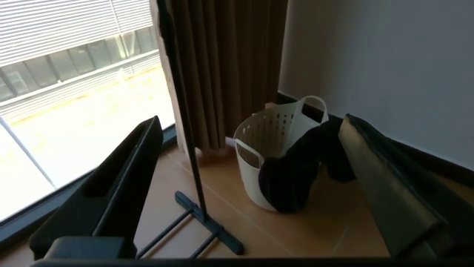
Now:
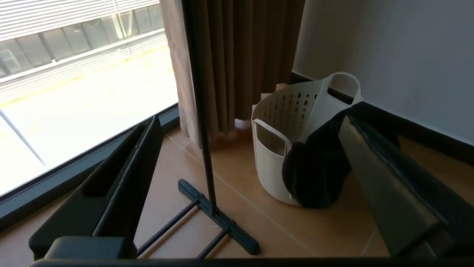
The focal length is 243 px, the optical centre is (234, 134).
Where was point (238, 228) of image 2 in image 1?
[225, 232]
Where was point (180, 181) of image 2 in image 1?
[176, 193]
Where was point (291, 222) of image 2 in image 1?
[272, 226]
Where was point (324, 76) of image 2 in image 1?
[305, 95]
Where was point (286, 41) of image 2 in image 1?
[270, 66]
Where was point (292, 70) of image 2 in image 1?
[278, 91]
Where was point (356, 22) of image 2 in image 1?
[328, 50]
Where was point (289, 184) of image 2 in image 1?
[265, 192]
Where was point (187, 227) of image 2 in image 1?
[182, 232]
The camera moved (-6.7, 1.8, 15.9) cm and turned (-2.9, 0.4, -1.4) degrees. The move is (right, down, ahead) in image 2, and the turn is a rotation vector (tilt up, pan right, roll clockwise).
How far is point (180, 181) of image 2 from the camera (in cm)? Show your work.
Match in image 1: (176, 193)
Lens distortion: small
With the camera's turn undone = (176, 193) rotated by (2.9, -0.4, 1.4) degrees = (174, 179)
Parallax in x = 174 − 180 = -6 px, too small to triangulate
Depth ≈ 102.3 cm
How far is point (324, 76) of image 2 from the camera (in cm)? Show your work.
Match in image 1: (305, 95)
Lens distortion: small
With the camera's turn undone = (305, 95) rotated by (2.9, -0.4, 1.4) degrees = (305, 84)
Parallax in x = 305 − 324 = -19 px
Pixels from centre = 305 − 234 = 71 px
Depth = (focal length × move right − pixels from centre × move ahead) / parallax = (243 × (-6.7) − 71 × 15.9) / (-19) = (-1628.1 − 1128.9) / (-19) = -2757 / (-19) = 145.1 cm
